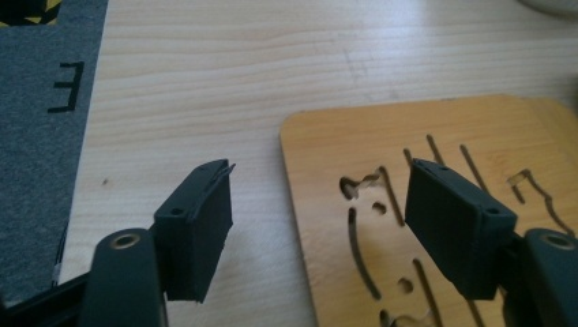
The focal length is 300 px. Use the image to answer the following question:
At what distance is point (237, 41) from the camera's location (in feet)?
0.604

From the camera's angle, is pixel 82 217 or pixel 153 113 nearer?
pixel 82 217

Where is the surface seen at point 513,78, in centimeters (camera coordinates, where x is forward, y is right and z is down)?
(19.2, 14.7, -5.6)

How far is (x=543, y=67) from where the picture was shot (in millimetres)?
201

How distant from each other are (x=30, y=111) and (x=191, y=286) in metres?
1.101

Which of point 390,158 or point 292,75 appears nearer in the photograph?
point 390,158

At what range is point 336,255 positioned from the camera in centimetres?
12.2

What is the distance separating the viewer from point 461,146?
0.151 meters

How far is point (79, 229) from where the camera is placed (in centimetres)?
12.3

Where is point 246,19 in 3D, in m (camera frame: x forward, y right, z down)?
(0.195, -0.029, -0.095)

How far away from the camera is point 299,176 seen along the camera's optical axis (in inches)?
5.41

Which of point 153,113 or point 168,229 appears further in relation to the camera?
point 153,113

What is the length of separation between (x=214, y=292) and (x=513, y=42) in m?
0.253

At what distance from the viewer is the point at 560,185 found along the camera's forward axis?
14.5 centimetres

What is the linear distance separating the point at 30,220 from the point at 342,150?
895mm

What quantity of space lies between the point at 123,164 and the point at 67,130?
0.906 metres

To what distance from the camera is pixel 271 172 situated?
0.143m

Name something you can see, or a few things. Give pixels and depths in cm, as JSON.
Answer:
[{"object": "board", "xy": [382, 205], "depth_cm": 13.4}]
